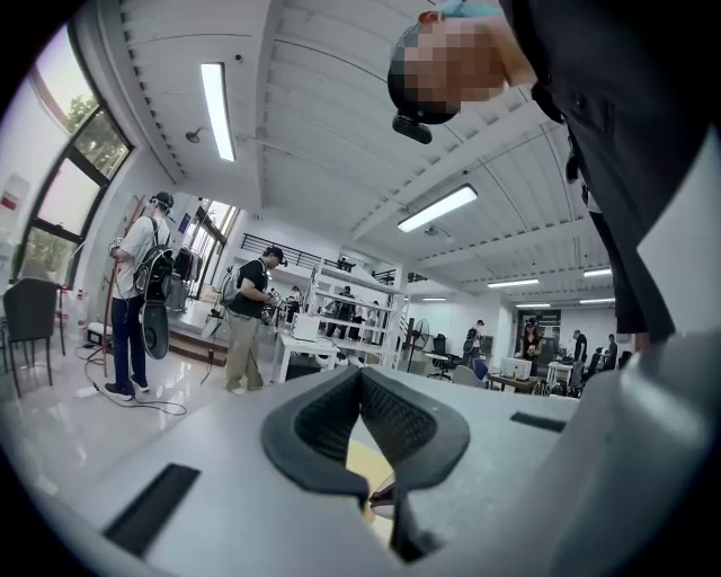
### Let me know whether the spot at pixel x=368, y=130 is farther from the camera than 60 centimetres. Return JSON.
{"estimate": true}

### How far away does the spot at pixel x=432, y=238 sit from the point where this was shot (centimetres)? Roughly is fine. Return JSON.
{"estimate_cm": 314}

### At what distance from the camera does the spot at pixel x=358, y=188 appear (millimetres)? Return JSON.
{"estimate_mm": 2266}

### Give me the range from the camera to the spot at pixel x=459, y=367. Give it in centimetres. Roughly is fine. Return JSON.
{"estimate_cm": 195}

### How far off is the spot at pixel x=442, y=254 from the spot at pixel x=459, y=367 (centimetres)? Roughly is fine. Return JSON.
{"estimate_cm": 257}

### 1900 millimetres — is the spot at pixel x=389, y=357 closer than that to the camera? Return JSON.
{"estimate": false}

